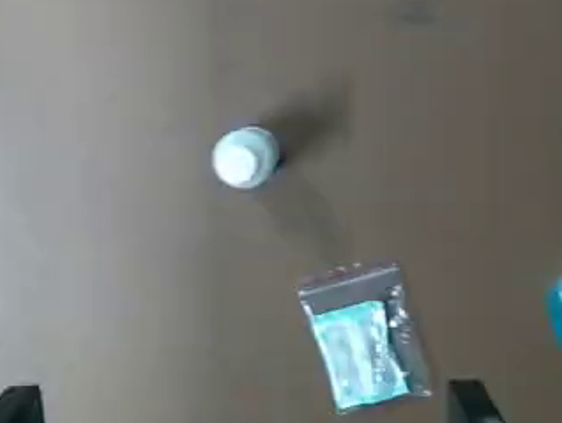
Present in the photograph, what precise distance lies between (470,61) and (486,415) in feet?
1.603

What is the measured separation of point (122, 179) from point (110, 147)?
0.030 m

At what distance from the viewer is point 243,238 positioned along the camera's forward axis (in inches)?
24.04

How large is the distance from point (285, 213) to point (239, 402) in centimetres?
17.9

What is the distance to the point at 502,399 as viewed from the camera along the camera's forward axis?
0.615 m

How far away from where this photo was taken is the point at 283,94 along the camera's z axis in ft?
1.921

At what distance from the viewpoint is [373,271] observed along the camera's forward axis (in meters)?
0.605

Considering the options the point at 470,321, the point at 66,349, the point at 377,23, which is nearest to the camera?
the point at 377,23

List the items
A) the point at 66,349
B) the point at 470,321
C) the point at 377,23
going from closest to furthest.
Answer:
the point at 377,23 → the point at 470,321 → the point at 66,349

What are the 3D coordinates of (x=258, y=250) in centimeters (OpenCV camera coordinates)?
(-2.0, 3.3, 61.1)

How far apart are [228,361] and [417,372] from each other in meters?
0.168

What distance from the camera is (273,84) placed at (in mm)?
585

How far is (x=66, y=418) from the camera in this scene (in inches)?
25.82

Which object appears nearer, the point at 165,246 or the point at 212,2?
the point at 212,2

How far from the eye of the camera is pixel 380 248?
0.601 meters

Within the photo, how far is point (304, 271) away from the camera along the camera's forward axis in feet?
2.004

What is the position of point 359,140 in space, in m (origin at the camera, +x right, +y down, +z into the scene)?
(0.068, -0.062, 0.587)

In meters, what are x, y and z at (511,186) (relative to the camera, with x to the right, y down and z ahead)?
(0.197, -0.022, 0.582)

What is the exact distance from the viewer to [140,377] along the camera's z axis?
0.642 metres

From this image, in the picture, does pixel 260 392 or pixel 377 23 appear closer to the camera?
pixel 377 23

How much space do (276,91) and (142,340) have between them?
257mm

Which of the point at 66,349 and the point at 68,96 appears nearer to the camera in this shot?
the point at 68,96

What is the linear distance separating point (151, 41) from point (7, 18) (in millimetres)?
132
